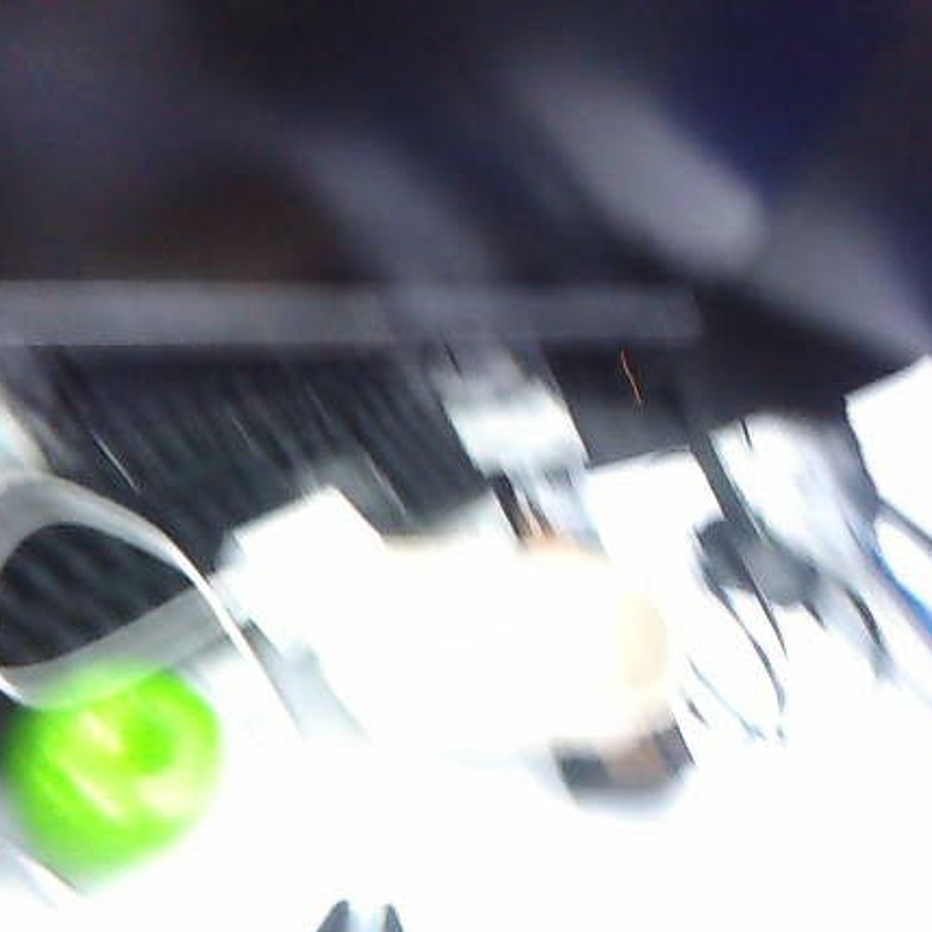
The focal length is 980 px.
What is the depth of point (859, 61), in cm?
56.8
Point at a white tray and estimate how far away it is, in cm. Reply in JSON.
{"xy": [485, 652], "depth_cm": 57.2}
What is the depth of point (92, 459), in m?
0.499
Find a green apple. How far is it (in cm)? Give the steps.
Pixel: (109, 761)
Edges: (73, 704), (167, 848)
Span in the image = √((167 - 73)² + (848 - 704)²) = 172 px
Physical span ≈ 6.5 cm
Depth = focal length · physical span / span in the image = 980 · 6.5 / 172 = 37.0 cm
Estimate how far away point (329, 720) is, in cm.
51.0
